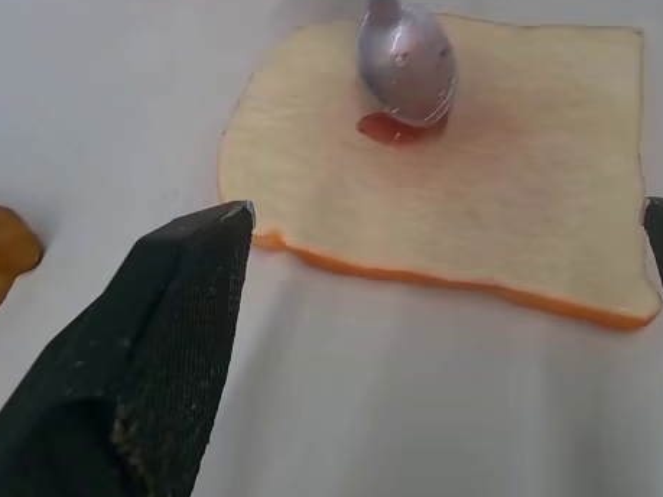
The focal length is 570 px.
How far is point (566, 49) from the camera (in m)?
0.203
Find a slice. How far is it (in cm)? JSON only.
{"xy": [514, 207], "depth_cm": 17.0}
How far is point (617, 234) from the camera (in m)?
0.163
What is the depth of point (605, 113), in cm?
18.7
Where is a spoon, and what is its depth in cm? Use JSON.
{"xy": [406, 64], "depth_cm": 15.5}
